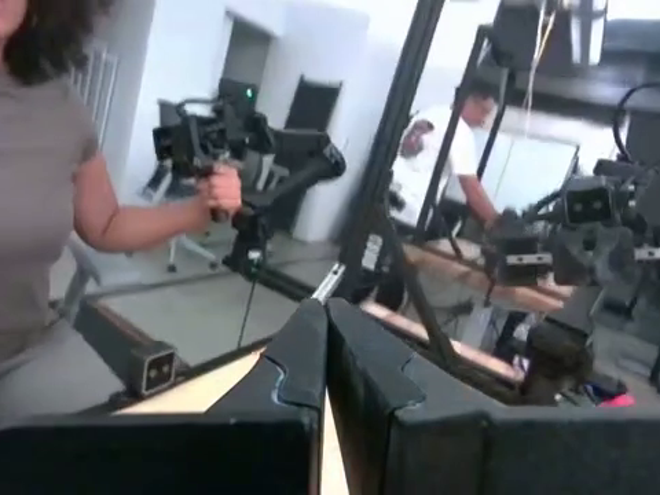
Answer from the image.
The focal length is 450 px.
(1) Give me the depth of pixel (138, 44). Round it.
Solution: 347 cm.
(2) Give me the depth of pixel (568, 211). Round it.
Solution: 52 cm.
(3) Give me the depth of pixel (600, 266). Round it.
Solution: 47 cm.
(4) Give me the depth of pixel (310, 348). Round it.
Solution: 8 cm.
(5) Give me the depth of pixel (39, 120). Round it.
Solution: 55 cm.
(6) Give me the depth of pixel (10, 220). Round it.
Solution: 53 cm.
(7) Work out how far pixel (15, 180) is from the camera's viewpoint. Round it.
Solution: 54 cm.
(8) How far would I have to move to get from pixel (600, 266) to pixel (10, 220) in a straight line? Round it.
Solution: 68 cm.
